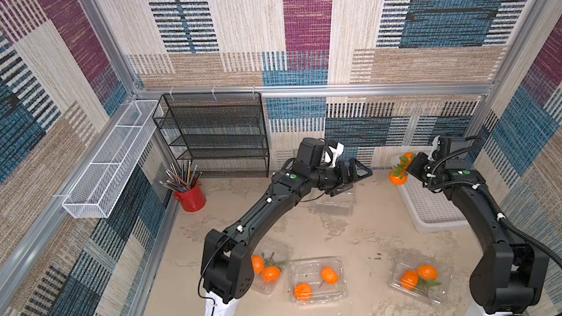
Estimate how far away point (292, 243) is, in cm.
102.1
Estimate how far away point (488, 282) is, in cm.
50.0
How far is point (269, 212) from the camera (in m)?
0.607
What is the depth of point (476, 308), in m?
0.558
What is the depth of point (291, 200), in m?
0.643
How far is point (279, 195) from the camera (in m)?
0.630
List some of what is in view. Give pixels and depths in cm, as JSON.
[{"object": "orange left container", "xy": [270, 274], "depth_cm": 87.7}, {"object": "orange right container", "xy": [409, 279], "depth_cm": 85.9}, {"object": "orange middle container", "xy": [327, 273], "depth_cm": 88.8}]
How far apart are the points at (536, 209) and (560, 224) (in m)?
0.087
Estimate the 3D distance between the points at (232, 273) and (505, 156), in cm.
93.6
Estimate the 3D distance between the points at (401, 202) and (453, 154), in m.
0.449
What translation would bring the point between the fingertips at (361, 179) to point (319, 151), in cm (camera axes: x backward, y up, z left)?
13.1, 5.8, 13.0
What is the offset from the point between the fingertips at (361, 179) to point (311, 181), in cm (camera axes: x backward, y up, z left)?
13.6, -1.6, 14.9
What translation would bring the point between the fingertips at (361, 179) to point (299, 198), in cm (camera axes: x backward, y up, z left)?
15.3, -5.7, 17.9
